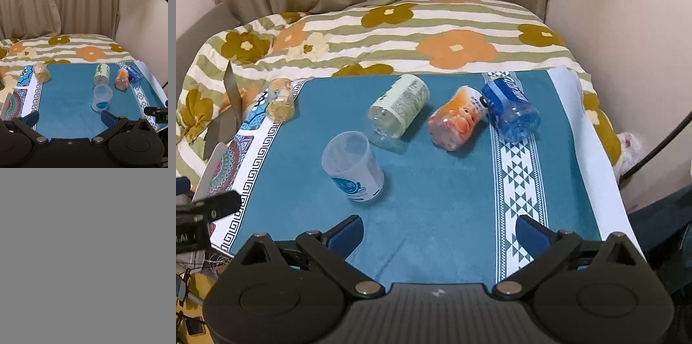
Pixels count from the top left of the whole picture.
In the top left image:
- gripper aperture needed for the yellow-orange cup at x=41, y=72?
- ~5.5 centimetres
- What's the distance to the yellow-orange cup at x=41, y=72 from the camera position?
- ~36.4 centimetres
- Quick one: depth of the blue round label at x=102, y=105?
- ~27.4 centimetres
